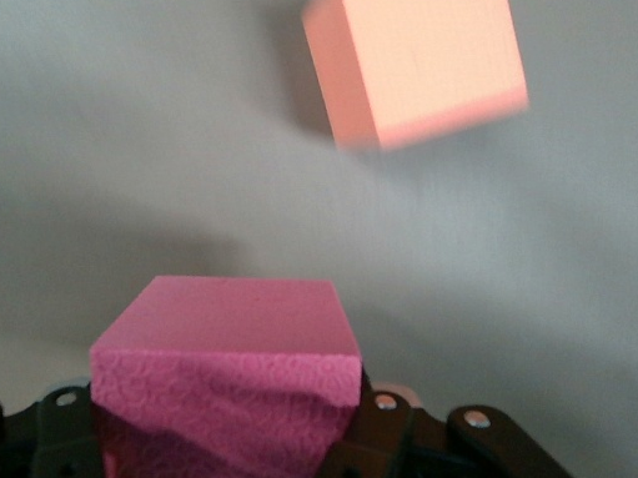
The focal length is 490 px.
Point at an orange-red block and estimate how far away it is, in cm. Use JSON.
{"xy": [408, 24], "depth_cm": 16.3}
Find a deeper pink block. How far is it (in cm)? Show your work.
Location: (225, 377)
Edges: (92, 377), (359, 379)
Span in the image = √((359 − 92)² + (379 − 377)²) = 267 px
Physical span ≈ 6.5 cm
Distance from the camera = focal length × physical span / span in the image = 490 × 6.5 / 267 = 11.9 cm
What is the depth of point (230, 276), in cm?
23.1
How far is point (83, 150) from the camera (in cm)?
21.8
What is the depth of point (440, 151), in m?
0.236
